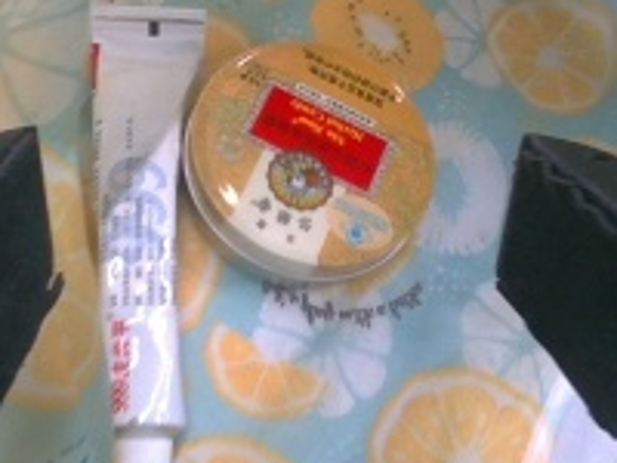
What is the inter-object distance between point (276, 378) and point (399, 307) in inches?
1.72

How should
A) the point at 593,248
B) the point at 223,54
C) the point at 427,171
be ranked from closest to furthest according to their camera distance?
the point at 593,248 → the point at 427,171 → the point at 223,54

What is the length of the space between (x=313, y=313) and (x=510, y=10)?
5.69 inches

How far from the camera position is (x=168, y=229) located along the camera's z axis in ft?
0.554

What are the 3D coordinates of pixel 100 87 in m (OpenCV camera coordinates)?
(-0.060, -0.041, 0.187)

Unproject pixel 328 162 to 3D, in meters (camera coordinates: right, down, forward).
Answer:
(0.005, -0.019, 0.186)

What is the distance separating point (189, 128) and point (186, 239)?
32 millimetres

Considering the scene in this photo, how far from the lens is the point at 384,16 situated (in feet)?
0.794

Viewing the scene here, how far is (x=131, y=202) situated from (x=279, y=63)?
0.060 m

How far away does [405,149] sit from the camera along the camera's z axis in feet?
0.639

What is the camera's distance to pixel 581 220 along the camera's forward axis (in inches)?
3.66

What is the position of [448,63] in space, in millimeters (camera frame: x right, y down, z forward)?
(48, -59, 242)

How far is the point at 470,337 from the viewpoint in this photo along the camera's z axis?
204 millimetres

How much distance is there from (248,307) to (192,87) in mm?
71

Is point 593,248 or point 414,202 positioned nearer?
point 593,248

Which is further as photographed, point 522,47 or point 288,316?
point 522,47

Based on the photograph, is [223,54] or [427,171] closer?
[427,171]

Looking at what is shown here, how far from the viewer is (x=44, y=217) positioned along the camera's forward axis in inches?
3.86

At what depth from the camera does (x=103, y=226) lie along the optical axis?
0.167 meters

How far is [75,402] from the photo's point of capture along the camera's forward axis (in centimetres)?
12.2

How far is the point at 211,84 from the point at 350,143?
4.2 centimetres

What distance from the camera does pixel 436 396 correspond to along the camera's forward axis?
0.636 ft

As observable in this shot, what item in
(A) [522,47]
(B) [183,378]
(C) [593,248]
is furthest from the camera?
(A) [522,47]
